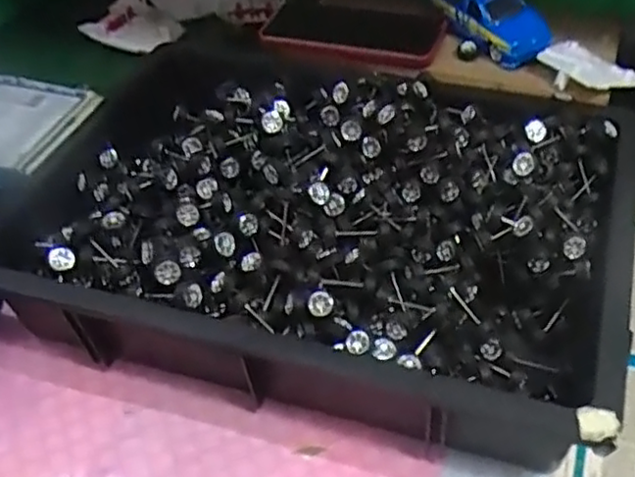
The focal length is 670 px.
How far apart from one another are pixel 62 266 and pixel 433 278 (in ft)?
0.881

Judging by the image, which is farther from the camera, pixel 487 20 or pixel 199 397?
pixel 487 20

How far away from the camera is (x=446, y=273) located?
502 millimetres

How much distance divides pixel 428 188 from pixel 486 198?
4.6cm

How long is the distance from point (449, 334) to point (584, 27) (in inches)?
16.59

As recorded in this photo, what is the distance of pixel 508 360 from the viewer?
18.33 inches

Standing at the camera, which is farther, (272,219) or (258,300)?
(272,219)

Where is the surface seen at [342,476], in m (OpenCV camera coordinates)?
(0.017, 0.160, 0.448)

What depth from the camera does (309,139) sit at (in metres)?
0.531

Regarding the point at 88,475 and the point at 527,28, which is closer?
the point at 88,475

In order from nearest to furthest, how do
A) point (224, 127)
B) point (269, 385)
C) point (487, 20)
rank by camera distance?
point (269, 385) < point (224, 127) < point (487, 20)

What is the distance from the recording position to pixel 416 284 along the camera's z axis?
48.9cm

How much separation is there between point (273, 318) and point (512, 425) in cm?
17.4

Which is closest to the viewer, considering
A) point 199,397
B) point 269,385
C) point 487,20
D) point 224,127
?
point 269,385

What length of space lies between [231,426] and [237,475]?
0.038 meters

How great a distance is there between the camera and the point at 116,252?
1.660 ft

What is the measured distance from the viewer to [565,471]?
42.9 centimetres

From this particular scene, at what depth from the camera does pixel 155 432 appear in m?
0.490

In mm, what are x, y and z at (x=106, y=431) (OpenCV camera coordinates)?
(-151, 139, 496)

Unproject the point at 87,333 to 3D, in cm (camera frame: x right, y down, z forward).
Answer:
(-16.2, 6.7, 49.2)

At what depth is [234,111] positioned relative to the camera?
612 mm

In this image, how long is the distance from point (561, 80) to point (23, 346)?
50.8 cm

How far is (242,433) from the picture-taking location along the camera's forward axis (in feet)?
1.556
